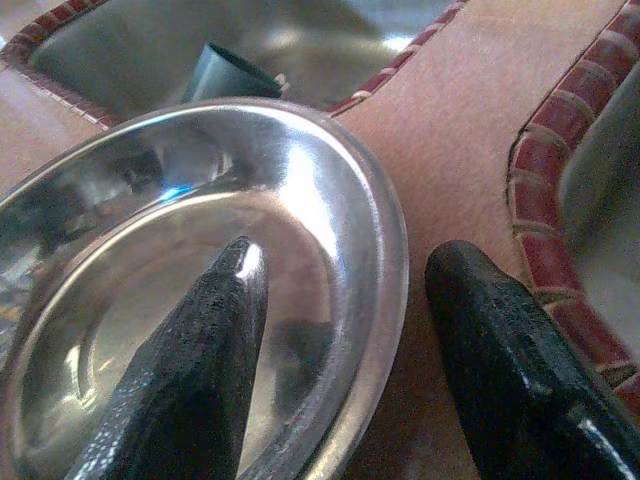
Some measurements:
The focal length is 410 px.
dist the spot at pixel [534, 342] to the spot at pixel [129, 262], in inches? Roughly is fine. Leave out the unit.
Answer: 6
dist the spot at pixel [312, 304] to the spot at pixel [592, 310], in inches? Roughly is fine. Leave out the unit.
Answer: 3
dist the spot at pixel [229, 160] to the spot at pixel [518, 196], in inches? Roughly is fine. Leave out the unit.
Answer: 4
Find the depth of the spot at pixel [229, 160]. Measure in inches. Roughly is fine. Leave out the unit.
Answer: 6
